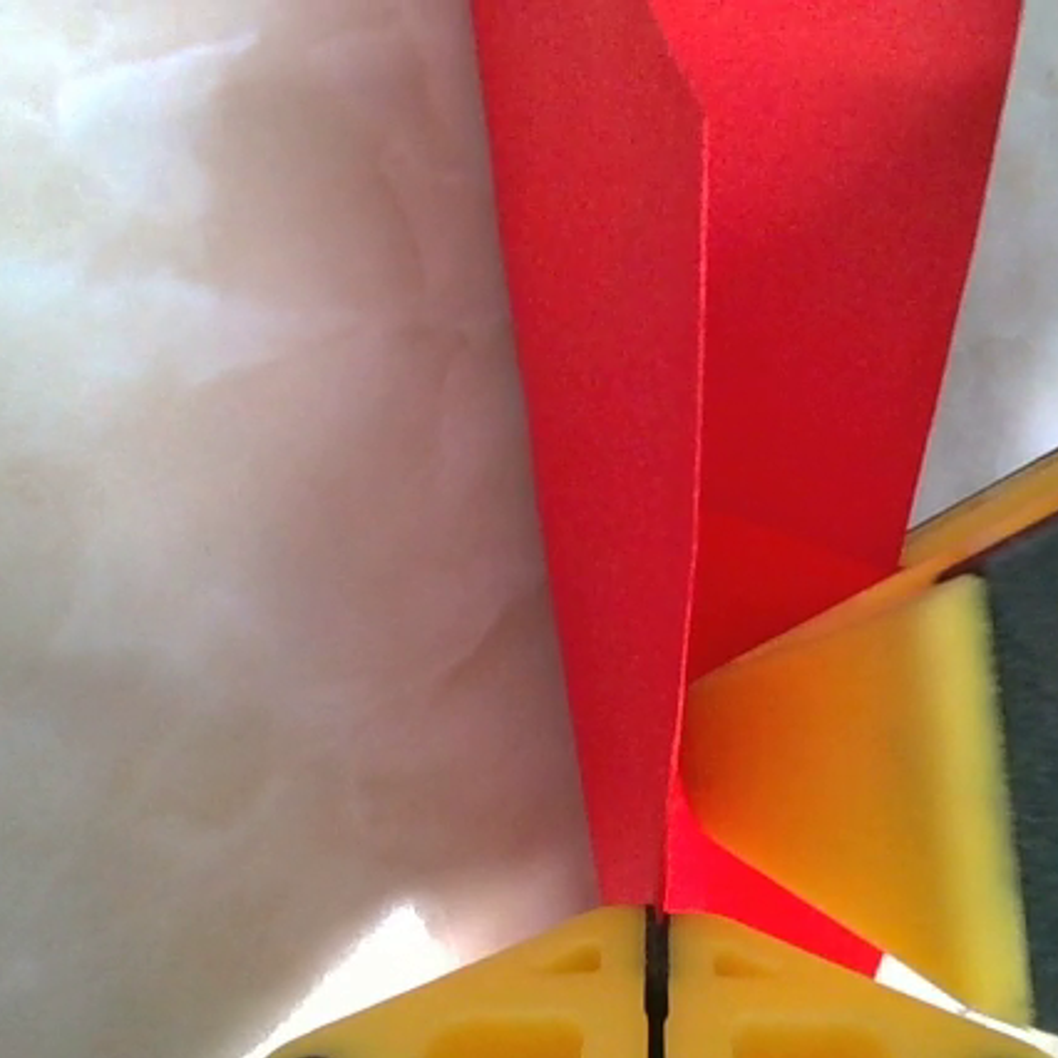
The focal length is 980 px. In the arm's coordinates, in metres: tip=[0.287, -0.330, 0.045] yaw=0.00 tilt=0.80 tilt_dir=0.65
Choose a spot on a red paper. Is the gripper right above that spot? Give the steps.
Red paper: pixel (743, 185)
Where the gripper would land: (503, 890)
Error right in the picture ~ 0.031 m
Error up in the picture ~ 0.089 m
Picture right, in the arm's axes = (cos(yaw), sin(yaw)) = (cos(0.00), sin(0.00)) = (1.000, 0.000)
Picture up, in the arm's axes = (-sin(yaw), cos(yaw)) = (0.000, 1.000)
Move = error right * picture right + error up * picture up = 0.031 * (1.000, 0.000) + 0.089 * (0.000, 1.000) = (0.031, 0.089) m
New position = tip + move = (0.287, -0.330) + (0.031, 0.089) = (0.318, -0.241) m
Length of the move = sqrt(0.031**2 + 0.089**2) = 0.094 m
Lined up (within 0.02 m)? 0.094 >= 0.02, so no
